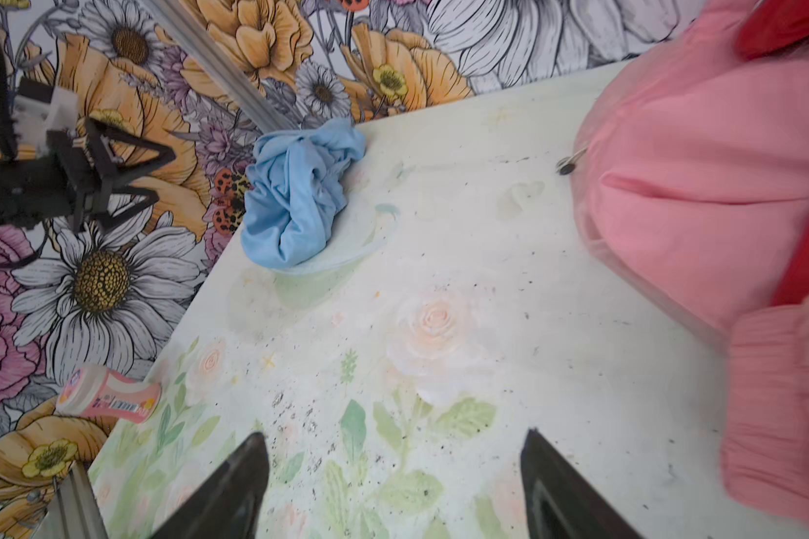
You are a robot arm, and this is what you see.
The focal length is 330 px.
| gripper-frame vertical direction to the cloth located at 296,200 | down |
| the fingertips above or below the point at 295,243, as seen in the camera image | below |
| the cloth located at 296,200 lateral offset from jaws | 135 mm to the left |
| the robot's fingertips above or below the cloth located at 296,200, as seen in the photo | below |
